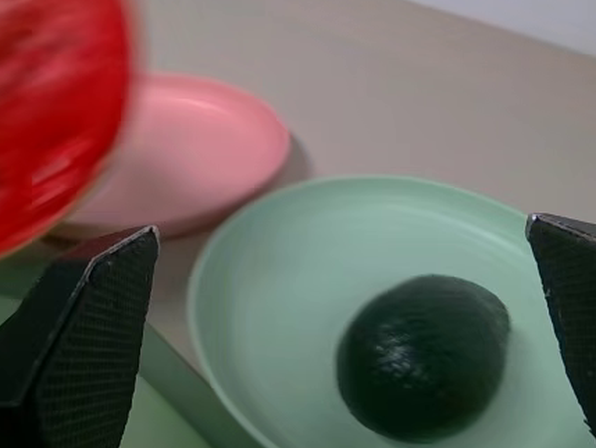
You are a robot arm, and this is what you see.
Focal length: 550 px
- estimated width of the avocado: 6.0 cm
